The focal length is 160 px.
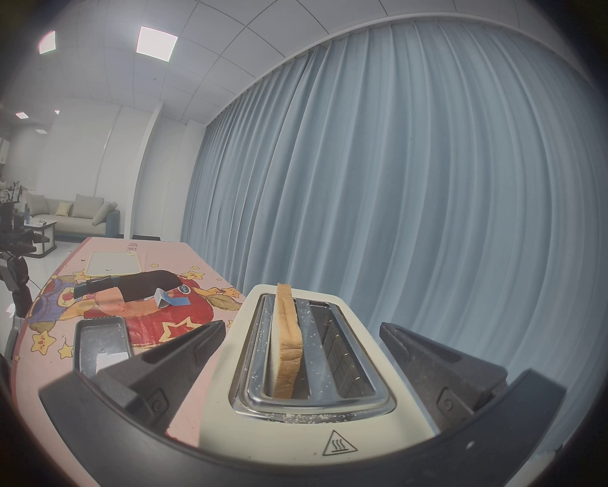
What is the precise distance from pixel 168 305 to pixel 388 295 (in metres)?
0.756

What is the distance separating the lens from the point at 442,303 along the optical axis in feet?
1.636

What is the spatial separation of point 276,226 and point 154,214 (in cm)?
367.6

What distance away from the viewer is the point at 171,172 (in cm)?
286.1

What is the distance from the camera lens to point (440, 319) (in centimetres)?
48.8

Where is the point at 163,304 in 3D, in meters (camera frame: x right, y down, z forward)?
(-0.327, 0.143, 0.298)

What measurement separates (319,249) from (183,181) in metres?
3.774

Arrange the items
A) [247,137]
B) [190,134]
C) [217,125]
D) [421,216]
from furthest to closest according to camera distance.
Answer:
[190,134]
[217,125]
[247,137]
[421,216]

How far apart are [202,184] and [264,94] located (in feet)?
5.723

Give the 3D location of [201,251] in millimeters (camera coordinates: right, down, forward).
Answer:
(-1429, 120, 2091)

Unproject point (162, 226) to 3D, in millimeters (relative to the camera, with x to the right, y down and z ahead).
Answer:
(-3138, -382, 2963)

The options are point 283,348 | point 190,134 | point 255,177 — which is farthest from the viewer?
point 190,134

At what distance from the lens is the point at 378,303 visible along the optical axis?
26.12 inches

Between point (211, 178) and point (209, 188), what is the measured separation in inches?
6.41

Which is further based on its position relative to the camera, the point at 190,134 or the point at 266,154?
the point at 190,134

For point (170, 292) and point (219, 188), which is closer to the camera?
point (170, 292)

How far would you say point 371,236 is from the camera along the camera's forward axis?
68.8 cm

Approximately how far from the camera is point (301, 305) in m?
0.183

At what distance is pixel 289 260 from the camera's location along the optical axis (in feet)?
3.509

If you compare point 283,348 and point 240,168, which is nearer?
point 283,348

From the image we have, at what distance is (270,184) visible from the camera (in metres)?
1.143

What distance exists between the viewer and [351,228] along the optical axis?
2.546 feet

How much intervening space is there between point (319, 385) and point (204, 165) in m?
3.335
